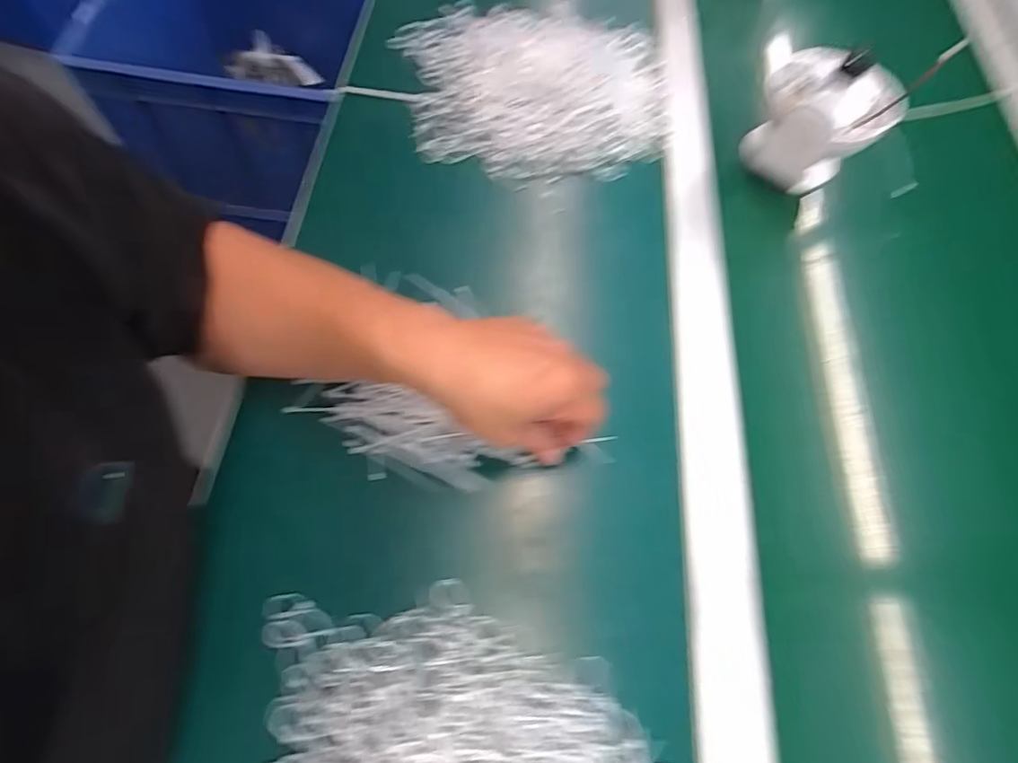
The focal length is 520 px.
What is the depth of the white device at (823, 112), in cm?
50.4
